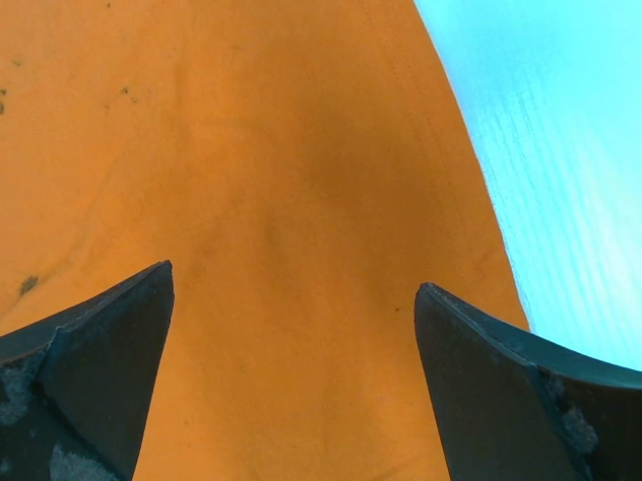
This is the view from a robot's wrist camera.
Q: Find the distance between pixel (131,131) and the camera. [centimeters] Just the number.
A: 24.1
Q: Assess if pixel (169,357) is at a larger distance from the camera than pixel (462,450). Reply YES or NO.
A: YES
Q: Work out how much farther pixel (0,236) lies from the camera than pixel (354,278) does. [centimeters] Just the number.
A: 5.5
Q: Measure how far pixel (551,89) and pixel (354,278) are from each other. [centimeters] Just the number.
A: 12.0
Q: distance camera pixel (551,89)
[centimeters] Just the number.
A: 18.9
Q: Give an estimate of the distance between pixel (0,236) and pixel (169,357). [centimeters] Just the number.
A: 14.3
Q: What's the range from the camera to pixel (462,204) (centimeters)? Just the number.
A: 20.4
